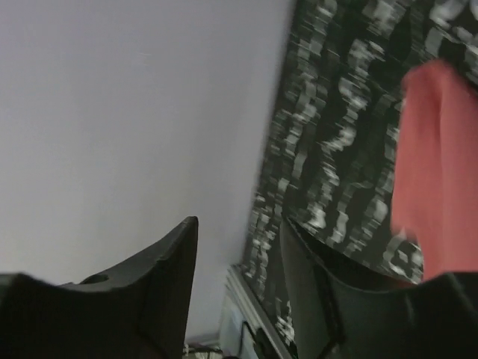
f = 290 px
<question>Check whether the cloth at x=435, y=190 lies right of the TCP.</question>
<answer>Yep</answer>
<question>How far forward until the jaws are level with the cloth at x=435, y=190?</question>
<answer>Roughly 11.5cm.</answer>
